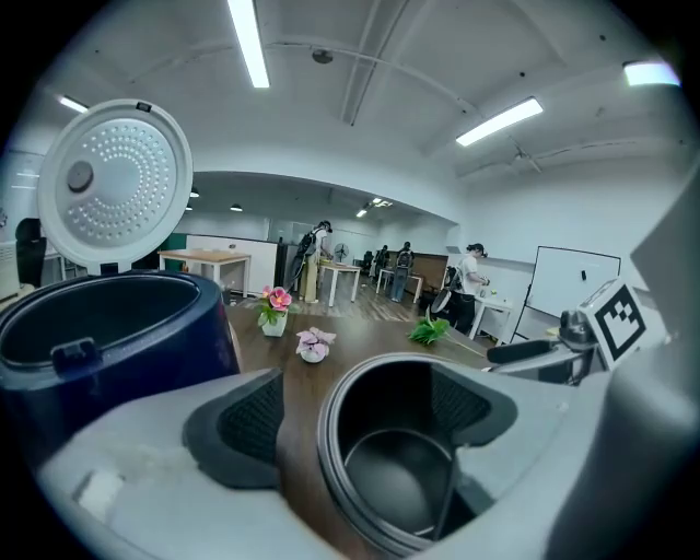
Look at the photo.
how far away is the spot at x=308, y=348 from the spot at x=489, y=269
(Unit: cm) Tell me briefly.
Just about 346 cm.
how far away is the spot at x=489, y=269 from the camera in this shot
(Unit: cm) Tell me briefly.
About 259 cm.
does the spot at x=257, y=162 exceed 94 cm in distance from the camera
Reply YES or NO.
YES
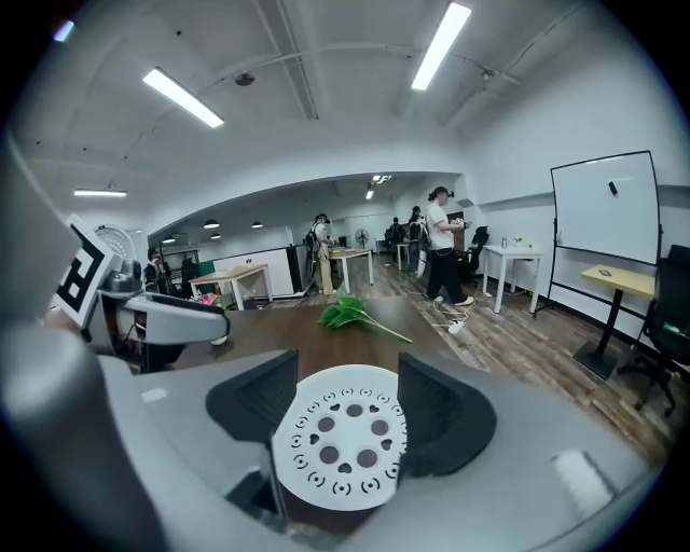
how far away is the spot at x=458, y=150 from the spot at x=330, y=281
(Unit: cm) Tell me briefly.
Just about 356 cm.
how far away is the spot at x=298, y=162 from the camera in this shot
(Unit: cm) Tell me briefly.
About 248 cm.
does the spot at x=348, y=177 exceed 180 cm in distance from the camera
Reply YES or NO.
YES
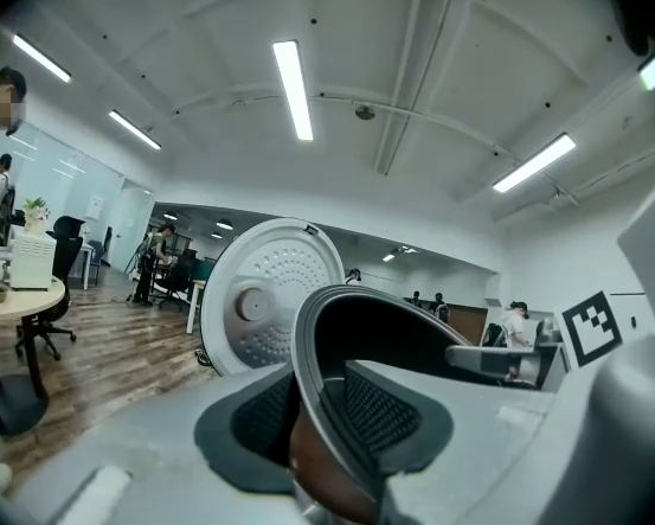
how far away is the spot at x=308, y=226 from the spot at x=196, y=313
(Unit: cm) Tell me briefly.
Just about 346 cm.
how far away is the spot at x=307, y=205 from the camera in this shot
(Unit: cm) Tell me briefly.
About 310 cm.
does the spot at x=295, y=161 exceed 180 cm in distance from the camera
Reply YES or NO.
YES
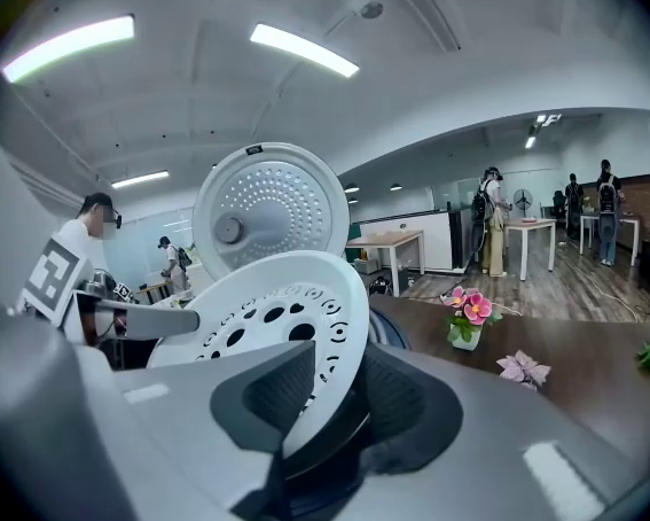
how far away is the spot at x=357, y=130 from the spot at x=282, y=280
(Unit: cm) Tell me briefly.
Just about 367 cm.
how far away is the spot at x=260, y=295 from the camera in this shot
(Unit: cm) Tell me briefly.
About 22 cm.
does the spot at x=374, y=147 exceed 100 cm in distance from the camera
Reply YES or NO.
YES
